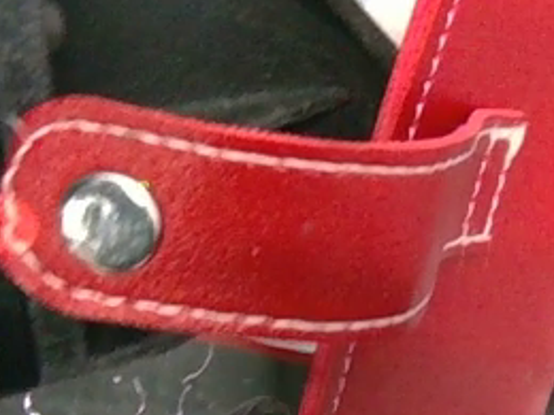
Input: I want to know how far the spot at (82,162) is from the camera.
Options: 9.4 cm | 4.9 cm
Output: 9.4 cm
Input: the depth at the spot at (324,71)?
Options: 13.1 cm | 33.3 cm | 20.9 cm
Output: 13.1 cm
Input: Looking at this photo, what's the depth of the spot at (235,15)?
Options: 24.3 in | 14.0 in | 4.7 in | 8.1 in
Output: 4.7 in
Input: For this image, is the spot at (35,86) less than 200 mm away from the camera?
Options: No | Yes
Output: Yes
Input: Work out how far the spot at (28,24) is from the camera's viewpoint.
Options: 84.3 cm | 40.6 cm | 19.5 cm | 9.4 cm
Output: 9.4 cm
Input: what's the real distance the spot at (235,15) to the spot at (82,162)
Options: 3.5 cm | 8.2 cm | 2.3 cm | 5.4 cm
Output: 3.5 cm
